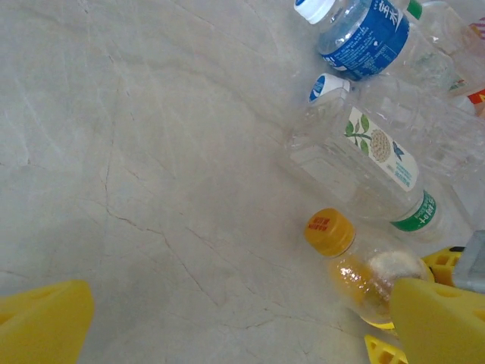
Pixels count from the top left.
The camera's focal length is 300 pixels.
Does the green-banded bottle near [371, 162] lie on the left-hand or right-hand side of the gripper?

It's right for the green-banded bottle near [371, 162].

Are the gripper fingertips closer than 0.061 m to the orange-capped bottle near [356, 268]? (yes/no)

No.

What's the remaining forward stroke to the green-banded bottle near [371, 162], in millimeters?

The green-banded bottle near [371, 162] is 119 mm ahead.

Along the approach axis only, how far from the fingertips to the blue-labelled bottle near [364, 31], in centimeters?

It's 19.0 cm.

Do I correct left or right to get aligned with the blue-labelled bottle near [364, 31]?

Pretty sure it's right.

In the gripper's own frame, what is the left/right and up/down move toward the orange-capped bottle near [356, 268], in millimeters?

It's 82 mm to the right and 72 mm down in the gripper's frame.

